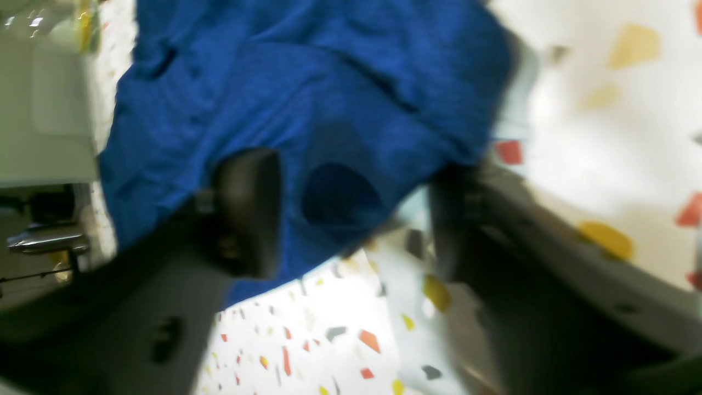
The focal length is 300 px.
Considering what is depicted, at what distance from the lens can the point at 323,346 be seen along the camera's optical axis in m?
0.169

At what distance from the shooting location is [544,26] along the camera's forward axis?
0.266 ft

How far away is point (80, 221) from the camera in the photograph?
0.891 meters

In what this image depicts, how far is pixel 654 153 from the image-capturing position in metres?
0.070

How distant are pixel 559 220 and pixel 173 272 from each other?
10.0 centimetres

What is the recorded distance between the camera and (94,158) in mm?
646

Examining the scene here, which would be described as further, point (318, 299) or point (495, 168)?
point (318, 299)

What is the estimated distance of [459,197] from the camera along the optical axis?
0.079 m

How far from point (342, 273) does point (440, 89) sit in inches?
3.79

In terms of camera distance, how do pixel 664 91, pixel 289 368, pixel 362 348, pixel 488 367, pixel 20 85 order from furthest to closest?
pixel 20 85 > pixel 289 368 > pixel 362 348 > pixel 488 367 > pixel 664 91

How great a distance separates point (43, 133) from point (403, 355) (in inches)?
32.05

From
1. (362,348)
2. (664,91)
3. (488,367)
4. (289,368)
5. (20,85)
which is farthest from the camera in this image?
(20,85)

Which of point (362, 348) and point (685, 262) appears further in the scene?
point (362, 348)

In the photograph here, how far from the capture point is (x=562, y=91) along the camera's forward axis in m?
0.081

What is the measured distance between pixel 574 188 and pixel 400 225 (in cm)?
5.8

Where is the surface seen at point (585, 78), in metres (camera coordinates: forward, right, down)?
(0.077, 0.060, -0.031)

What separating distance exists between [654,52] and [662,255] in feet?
0.156

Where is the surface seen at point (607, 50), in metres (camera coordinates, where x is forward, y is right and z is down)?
(0.073, 0.063, -0.036)

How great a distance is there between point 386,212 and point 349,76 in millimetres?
53

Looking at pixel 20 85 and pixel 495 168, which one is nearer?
pixel 495 168

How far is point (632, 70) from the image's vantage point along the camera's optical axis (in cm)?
7.1

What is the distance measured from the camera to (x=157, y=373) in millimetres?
62

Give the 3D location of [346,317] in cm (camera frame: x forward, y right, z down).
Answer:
(15.3, -0.3, 6.1)
